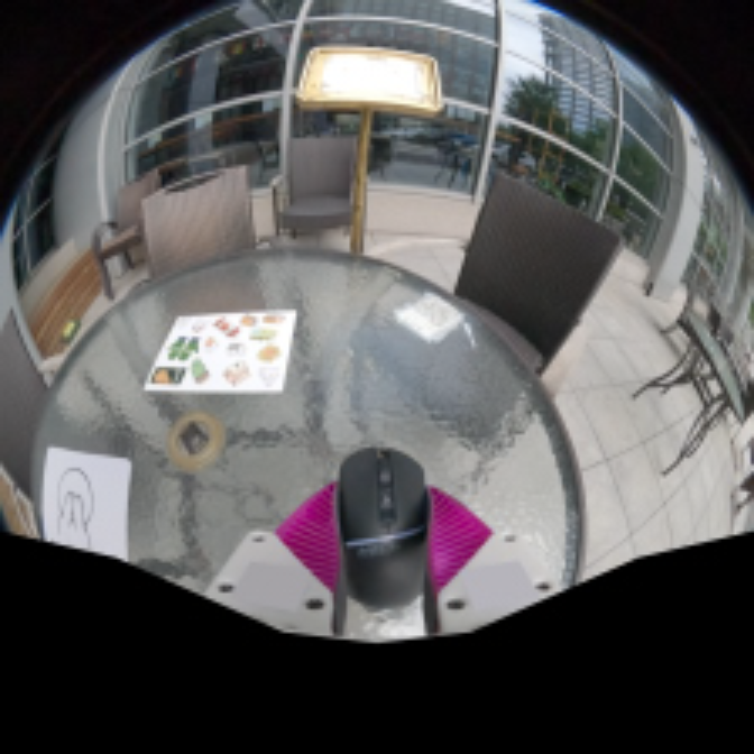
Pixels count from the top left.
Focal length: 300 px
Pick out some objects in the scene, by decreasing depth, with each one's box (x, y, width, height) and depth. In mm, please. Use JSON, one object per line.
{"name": "wicker chair", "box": [273, 138, 84, 98], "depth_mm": 1945}
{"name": "wicker chair", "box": [145, 165, 111, 114], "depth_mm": 925}
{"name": "wicker chair", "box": [454, 172, 165, 202], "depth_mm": 839}
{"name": "sticker sheet", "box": [145, 310, 151, 84], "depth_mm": 369}
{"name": "black metal table", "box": [34, 249, 548, 343], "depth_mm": 327}

